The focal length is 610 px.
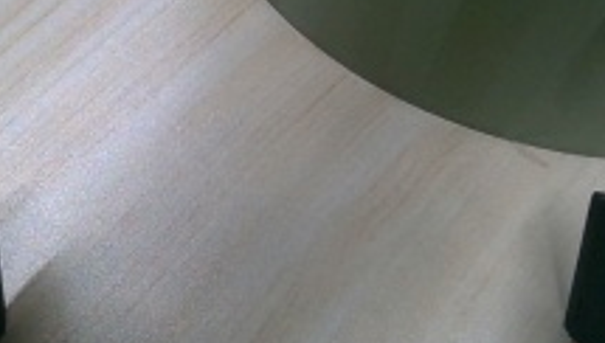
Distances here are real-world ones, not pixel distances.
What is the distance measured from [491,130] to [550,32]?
0.094ft

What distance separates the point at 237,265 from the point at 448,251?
0.04 metres

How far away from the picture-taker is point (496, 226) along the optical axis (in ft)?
0.36

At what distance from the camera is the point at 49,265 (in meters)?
0.10

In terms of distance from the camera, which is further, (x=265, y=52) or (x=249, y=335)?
(x=265, y=52)

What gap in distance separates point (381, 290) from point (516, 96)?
0.129 ft

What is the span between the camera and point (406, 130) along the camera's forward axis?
11.6cm

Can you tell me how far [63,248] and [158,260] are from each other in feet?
0.05

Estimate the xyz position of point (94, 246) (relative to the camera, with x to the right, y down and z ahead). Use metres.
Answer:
(-0.035, 0.013, 0.099)

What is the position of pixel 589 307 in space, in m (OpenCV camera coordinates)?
(0.038, 0.018, 0.087)

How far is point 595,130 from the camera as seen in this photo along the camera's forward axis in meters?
0.11

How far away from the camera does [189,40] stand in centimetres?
12.1

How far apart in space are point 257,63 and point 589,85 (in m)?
0.06

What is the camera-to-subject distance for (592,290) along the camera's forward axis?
8.7 cm

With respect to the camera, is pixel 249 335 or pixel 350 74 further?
pixel 350 74

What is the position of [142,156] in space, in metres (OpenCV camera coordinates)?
(-0.029, -0.003, 0.108)

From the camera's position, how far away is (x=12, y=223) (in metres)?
0.10

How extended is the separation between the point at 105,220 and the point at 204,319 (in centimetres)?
2.4

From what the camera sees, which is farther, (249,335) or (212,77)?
(212,77)

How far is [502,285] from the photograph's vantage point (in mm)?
105

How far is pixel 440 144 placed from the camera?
0.12m
